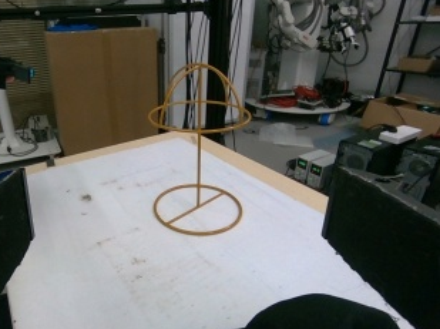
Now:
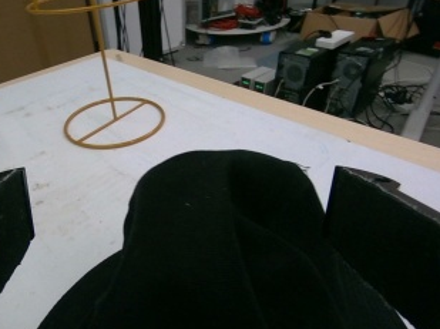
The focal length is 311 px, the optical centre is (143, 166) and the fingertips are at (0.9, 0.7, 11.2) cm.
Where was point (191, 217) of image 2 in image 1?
out of view
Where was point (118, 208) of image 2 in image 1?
[207, 295]
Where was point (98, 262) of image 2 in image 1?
out of view
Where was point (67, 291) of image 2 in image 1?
out of view
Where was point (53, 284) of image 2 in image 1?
out of view
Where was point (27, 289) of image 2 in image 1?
out of view
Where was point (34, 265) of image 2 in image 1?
out of view
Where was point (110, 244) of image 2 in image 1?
[202, 328]
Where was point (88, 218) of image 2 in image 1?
[182, 300]
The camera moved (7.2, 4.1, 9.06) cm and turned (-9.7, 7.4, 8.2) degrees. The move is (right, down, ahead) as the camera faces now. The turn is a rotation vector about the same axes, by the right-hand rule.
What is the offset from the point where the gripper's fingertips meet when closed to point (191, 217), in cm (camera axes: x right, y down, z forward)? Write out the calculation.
Same point in image 1: out of view, so can't triangulate
Estimated depth ≈ 8.6 cm
Right of the camera = (x - centre x) · depth / focal length = (191 - 143) · 8.6 / 311 = 1.3 cm
Down from the camera = (y - centre y) · depth / focal length = (217 - 166) · 8.6 / 311 = 1.4 cm
Offset = (right, down, depth) - fingertips = (1.3, 1.4, 8.6) - (0.9, 0.7, 11.2) = (0.4, 0.7, -2.6) cm
Would closing now pinch that exact spot? maybe
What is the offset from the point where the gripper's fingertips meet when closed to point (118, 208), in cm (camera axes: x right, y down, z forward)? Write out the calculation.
Same point in image 1: (207, 295)
Lens distortion: small
With the camera's turn undone = (207, 295) rotated by (9.7, -7.4, -8.2) degrees = (177, 228)
Disparity in x = 177 - 118 = 59 px
Pixels from centre = 177 - 143 = 34 px
Depth = (focal length · move right - pixels from centre · move ahead) / disparity = (311 · 7.2 - 34 · 9.06) / 59 = (2239.2 - 308.04) / 59 = 1931.16 / 59 = 32.7 cm
Right of the camera = (x - centre x) · depth / focal length = (118 - 143) · 32.7 / 311 = -2.6 cm
Down from the camera = (y - centre y) · depth / focal length = (208 - 166) · 32.7 / 311 = 4.4 cm
Offset = (right, down, depth) - fingertips = (-2.6, 4.4, 32.7) - (0.9, 0.7, 11.2) = (-3.5, 3.7, 21.5) cm
Would closing now pinch that exact spot? no
